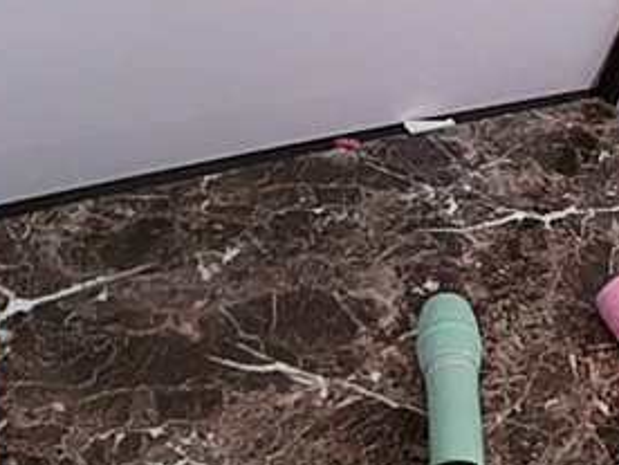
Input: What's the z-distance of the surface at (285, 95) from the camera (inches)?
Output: Approx. 26.3 in.
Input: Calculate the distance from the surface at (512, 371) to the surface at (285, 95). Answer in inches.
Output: Approx. 11.9 in.
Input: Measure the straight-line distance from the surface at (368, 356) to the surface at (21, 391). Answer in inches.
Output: Approx. 9.2 in.
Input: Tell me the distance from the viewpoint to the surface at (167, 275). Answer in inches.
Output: Approx. 21.2 in.
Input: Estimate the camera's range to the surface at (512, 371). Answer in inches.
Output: Approx. 21.7 in.
